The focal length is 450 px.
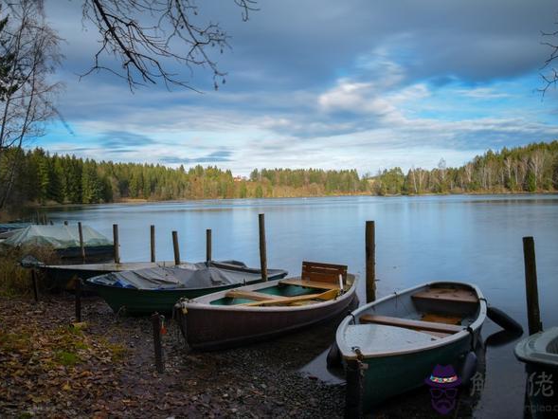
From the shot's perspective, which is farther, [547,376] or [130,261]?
[130,261]

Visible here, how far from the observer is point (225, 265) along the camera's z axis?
15369 mm

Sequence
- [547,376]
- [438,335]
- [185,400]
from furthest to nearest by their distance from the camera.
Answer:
[438,335] → [185,400] → [547,376]

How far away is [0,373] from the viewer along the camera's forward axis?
221 inches

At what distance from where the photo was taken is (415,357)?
22.3 ft

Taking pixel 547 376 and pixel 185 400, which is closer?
pixel 547 376

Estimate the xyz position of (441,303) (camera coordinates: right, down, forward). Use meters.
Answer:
(3.62, 2.11, 10.13)

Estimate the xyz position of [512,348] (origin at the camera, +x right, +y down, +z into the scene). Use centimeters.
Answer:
(521, 311, 1013)

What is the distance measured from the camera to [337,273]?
41.3ft

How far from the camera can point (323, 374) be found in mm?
8475

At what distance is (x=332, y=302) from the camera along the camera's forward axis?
35.5 ft

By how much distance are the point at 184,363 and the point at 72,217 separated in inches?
2559

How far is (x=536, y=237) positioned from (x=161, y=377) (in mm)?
29465

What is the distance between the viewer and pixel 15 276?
12.5 meters

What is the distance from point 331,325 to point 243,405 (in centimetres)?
510

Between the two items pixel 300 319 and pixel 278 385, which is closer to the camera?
pixel 278 385

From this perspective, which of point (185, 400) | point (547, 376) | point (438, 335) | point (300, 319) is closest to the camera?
point (547, 376)

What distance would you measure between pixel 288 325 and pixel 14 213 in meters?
54.1

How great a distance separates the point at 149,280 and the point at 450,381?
754cm

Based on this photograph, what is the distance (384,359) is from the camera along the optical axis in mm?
6455

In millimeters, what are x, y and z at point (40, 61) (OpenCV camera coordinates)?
(-10173, -6314, 19308)

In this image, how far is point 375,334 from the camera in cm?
733

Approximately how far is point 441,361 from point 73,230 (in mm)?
21339
